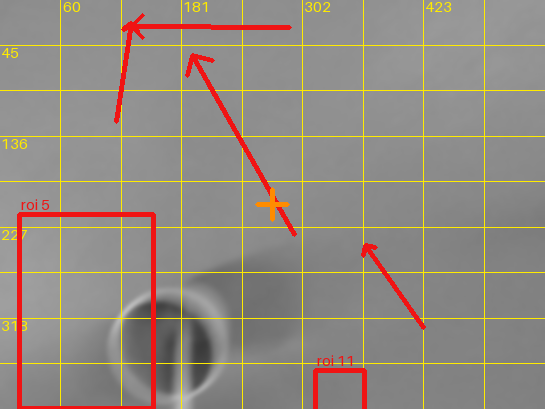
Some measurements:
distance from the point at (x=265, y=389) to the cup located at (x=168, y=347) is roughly 0.099 m
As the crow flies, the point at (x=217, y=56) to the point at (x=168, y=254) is 0.169 m.
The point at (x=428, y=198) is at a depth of 0.510 m.
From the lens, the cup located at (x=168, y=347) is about 0.481 m away.
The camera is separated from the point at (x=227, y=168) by 0.516 m.
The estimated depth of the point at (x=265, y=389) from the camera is 0.523 m.
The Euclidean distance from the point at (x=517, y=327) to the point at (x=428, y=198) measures 0.127 m.
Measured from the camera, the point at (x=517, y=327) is 0.510 m away.
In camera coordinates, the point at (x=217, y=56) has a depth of 0.512 m.
